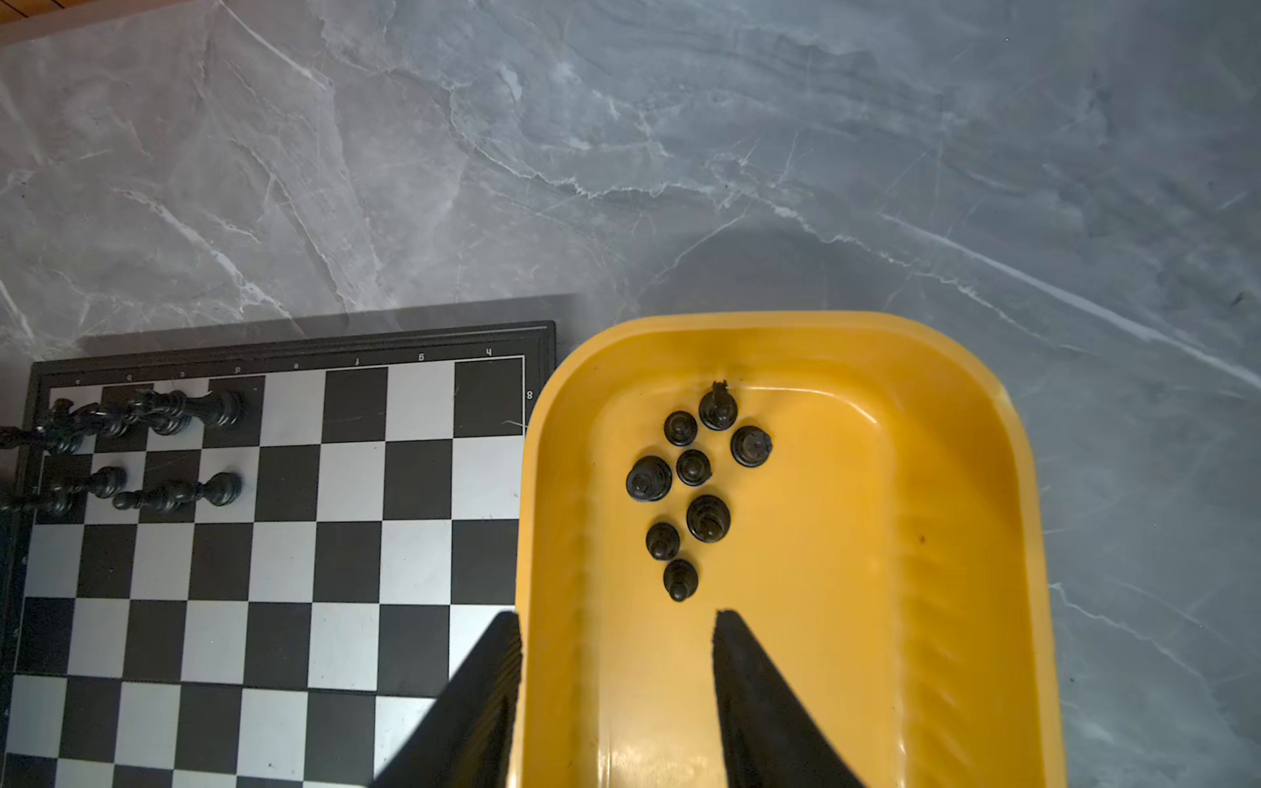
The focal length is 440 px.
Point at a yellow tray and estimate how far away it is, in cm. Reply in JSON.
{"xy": [877, 565], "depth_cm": 19.2}
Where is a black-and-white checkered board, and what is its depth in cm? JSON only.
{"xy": [243, 644], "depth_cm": 21.5}
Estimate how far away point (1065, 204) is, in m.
0.203
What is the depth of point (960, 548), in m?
0.158
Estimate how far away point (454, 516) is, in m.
0.207
